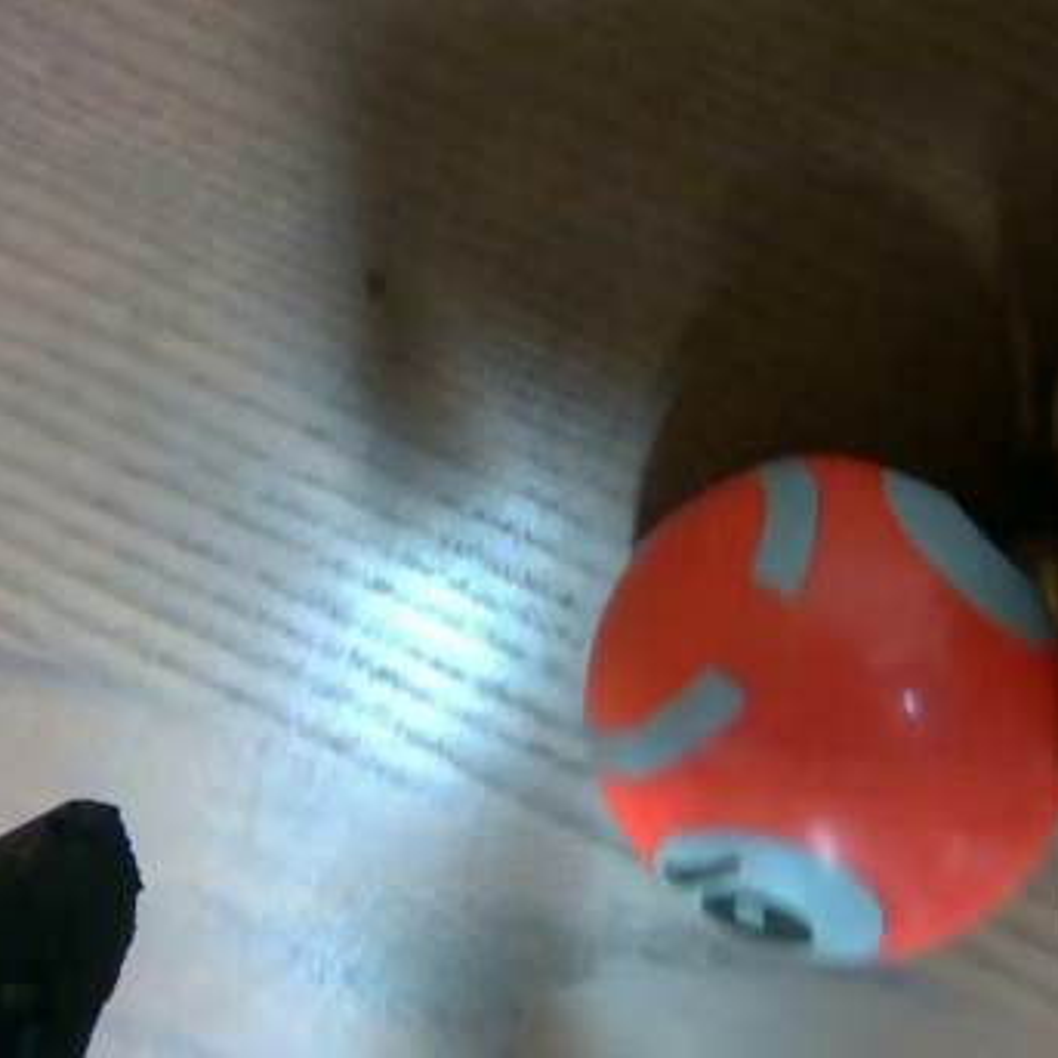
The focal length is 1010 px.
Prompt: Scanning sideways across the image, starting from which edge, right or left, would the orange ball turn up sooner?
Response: right

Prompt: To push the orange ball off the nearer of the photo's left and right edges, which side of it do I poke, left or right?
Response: left

